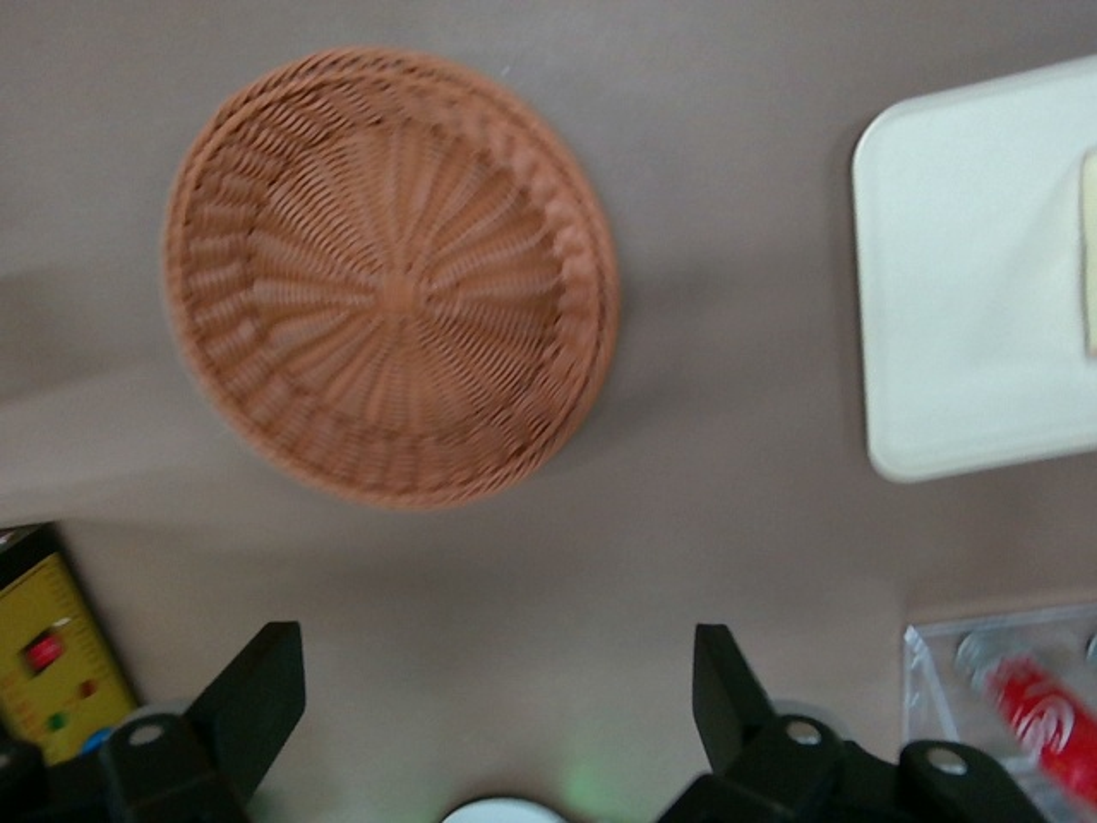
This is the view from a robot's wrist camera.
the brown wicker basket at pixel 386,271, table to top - 6 cm
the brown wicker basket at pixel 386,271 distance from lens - 47 cm
